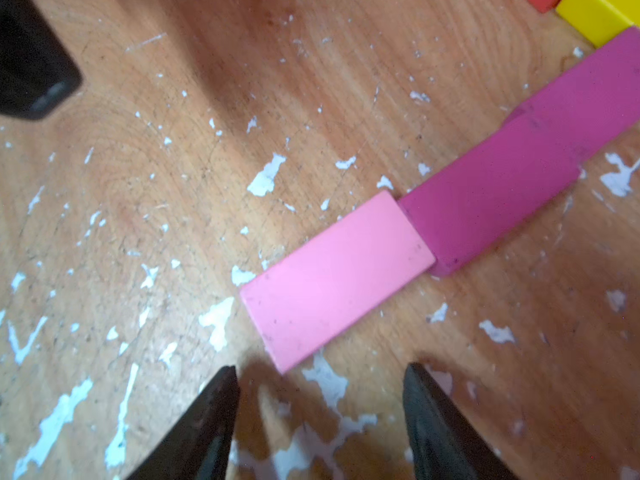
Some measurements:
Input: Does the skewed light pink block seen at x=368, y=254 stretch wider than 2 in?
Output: No
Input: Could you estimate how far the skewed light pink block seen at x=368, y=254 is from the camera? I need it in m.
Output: 0.099
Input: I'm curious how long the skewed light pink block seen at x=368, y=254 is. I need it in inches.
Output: 2.4
